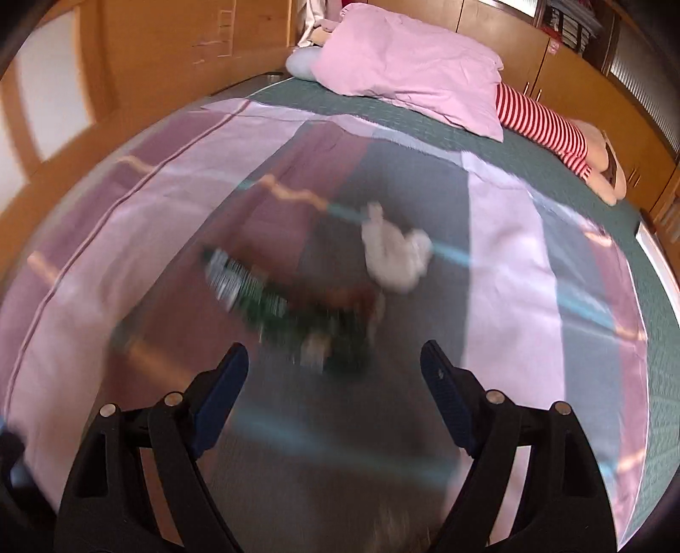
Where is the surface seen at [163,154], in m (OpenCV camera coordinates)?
(-0.262, -0.184, 0.300)

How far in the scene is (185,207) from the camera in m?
0.24

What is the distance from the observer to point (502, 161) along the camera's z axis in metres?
0.40

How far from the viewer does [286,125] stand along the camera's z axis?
0.37m

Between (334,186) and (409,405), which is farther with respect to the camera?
(334,186)

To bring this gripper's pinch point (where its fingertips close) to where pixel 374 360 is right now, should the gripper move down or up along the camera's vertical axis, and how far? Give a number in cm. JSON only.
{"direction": "down", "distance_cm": 2.1}

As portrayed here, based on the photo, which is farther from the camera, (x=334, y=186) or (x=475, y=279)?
(x=334, y=186)

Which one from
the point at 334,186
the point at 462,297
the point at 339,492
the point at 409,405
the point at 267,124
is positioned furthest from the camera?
the point at 267,124

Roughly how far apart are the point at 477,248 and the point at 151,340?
0.31m

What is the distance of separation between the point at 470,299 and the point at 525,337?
6.8 cm

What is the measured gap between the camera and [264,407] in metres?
0.15

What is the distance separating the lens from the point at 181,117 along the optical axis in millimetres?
353

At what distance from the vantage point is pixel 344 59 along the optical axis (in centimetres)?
45.3

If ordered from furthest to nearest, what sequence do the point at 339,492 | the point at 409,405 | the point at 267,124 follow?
1. the point at 267,124
2. the point at 409,405
3. the point at 339,492

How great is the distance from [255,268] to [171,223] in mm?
116

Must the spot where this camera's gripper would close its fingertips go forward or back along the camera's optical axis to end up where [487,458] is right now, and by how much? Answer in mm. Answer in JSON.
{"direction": "back", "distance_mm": 83}

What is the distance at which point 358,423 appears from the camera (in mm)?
146

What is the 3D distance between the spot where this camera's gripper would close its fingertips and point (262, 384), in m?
0.07

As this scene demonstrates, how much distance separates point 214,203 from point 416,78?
517mm

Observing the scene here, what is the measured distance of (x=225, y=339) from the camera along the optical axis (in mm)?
168

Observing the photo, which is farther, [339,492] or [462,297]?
[462,297]

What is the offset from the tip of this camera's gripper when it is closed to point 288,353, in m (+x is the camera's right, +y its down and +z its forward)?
(-0.033, 0.015, 0.040)

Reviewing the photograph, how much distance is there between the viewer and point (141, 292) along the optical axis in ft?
0.58

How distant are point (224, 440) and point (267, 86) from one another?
2.365 ft

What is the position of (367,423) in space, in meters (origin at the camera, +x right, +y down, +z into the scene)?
(0.019, 0.093, 0.147)

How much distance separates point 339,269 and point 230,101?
0.45 meters

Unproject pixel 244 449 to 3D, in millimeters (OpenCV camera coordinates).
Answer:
(-57, 107, 128)
